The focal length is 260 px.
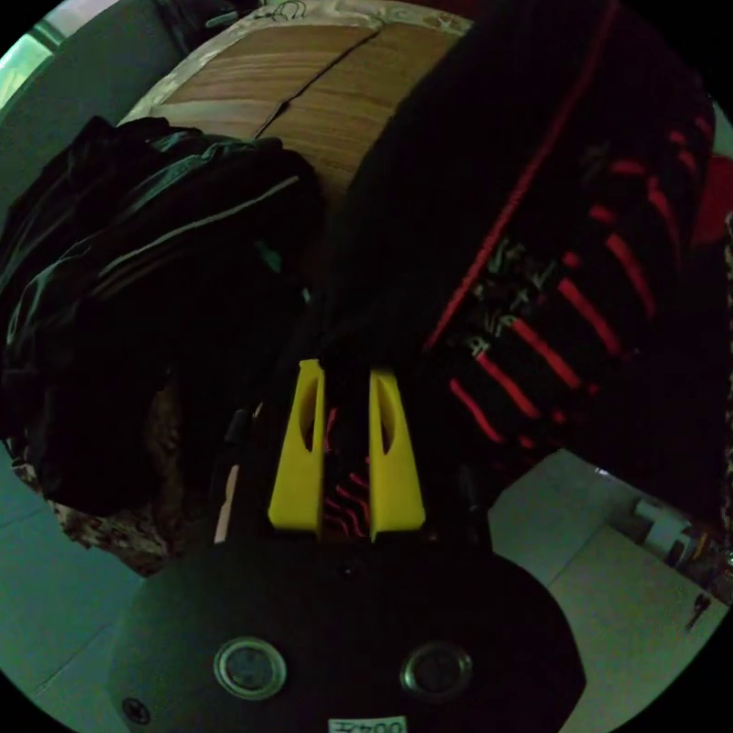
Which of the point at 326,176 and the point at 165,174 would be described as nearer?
the point at 165,174

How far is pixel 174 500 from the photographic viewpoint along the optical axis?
321 mm

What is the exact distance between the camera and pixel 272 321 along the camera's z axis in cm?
39.8

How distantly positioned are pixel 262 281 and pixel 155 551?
0.581 metres

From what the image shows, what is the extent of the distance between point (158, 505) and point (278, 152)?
2.499ft

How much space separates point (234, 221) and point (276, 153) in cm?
21.2

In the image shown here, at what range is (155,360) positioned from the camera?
0.316 metres

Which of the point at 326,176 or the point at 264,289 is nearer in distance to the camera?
the point at 264,289

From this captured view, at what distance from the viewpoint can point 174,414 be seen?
0.324 metres

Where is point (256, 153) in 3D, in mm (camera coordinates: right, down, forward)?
(-228, -465, 411)

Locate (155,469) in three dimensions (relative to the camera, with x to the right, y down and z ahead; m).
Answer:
(-0.327, 0.163, 0.298)

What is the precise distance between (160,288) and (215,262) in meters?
0.112

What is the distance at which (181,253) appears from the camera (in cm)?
35.7

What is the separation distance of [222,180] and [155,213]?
0.148 metres

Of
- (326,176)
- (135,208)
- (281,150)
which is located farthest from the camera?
(326,176)

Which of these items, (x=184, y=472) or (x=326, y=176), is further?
(x=326, y=176)

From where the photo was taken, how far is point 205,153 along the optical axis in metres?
0.366

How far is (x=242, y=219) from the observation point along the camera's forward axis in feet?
1.414

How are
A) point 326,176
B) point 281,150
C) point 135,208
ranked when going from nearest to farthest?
point 135,208 < point 281,150 < point 326,176

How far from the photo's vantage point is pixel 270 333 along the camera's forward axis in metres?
0.386

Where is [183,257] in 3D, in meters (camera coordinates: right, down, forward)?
(-0.321, -0.197, 0.361)

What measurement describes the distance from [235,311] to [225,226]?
185mm

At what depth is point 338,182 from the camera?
0.607 m
